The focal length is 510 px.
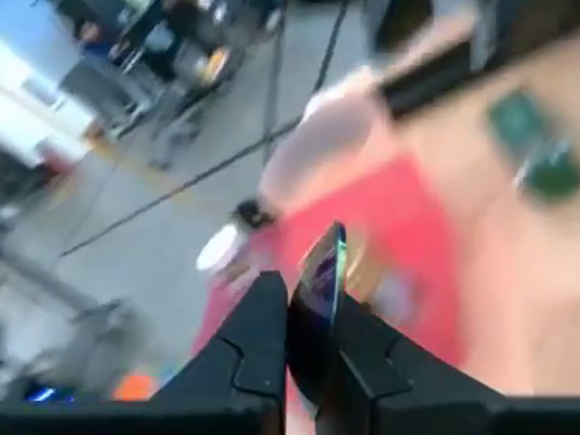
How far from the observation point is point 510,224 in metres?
0.422

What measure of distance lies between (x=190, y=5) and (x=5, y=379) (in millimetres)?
3135

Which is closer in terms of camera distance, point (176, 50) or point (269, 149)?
point (269, 149)

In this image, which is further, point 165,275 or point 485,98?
point 165,275

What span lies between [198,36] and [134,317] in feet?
8.209

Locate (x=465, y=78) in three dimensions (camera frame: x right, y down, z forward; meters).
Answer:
(0.188, -0.151, 0.561)

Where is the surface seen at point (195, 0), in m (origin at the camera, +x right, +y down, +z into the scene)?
(-0.801, -1.819, 4.098)

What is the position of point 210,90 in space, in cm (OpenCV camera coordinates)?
(-70.8, -111.6, 436.0)

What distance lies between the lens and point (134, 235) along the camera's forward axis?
12.351 ft

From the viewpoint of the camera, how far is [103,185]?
16.708ft

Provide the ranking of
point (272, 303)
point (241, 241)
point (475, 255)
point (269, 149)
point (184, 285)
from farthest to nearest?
point (269, 149) > point (184, 285) > point (241, 241) > point (475, 255) > point (272, 303)

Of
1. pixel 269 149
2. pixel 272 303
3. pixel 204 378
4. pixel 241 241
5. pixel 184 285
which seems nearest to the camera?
pixel 204 378

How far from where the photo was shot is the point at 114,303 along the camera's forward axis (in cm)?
303.2

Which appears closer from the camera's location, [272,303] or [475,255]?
[272,303]

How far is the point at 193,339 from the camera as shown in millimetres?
2327

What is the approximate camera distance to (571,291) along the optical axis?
35.6 centimetres

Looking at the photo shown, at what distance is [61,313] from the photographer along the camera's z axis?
11.297 ft

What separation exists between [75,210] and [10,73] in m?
1.470

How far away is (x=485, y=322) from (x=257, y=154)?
2.779 m

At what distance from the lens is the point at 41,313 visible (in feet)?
11.441

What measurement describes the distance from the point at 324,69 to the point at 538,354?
299.3 cm

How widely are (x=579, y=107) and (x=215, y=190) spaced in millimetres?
2865

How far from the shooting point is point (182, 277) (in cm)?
278.1
